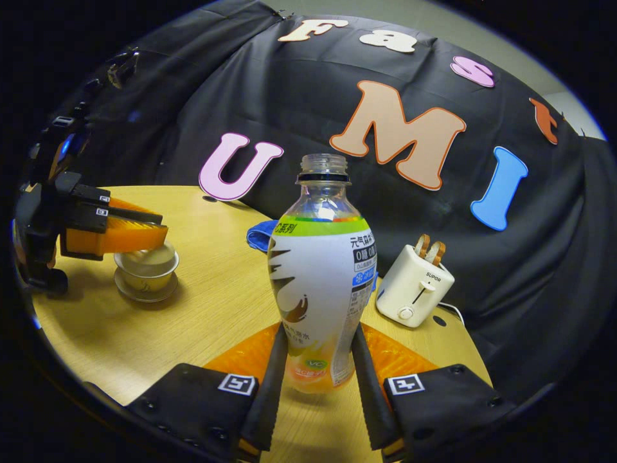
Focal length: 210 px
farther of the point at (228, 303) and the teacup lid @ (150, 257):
point at (228, 303)
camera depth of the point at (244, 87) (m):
0.661
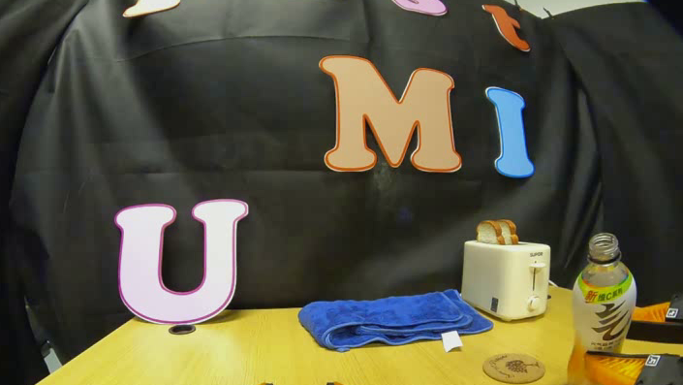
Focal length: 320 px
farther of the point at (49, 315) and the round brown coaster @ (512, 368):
point at (49, 315)
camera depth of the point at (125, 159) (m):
0.609
